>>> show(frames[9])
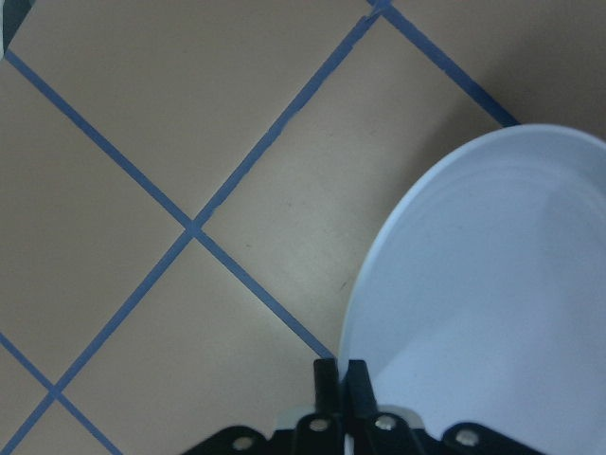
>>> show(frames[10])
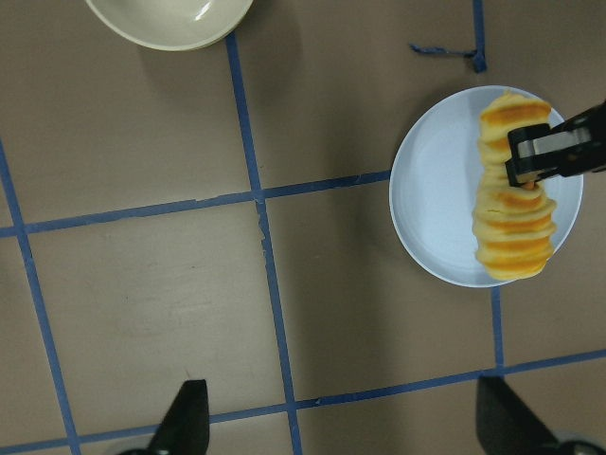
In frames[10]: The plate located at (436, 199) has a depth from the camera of 45.8 centimeters.
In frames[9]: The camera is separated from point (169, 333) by 41.1 centimeters.
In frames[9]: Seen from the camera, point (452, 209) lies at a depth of 21.3 centimeters.
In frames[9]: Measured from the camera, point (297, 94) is 35.4 centimeters away.
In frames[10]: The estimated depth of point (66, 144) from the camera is 42.8 centimeters.
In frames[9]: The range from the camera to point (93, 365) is 43.4 centimeters.
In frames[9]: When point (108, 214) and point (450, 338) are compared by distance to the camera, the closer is point (450, 338).
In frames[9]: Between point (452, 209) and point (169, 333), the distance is 30.1 centimeters.
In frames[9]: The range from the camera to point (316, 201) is 36.5 centimeters.
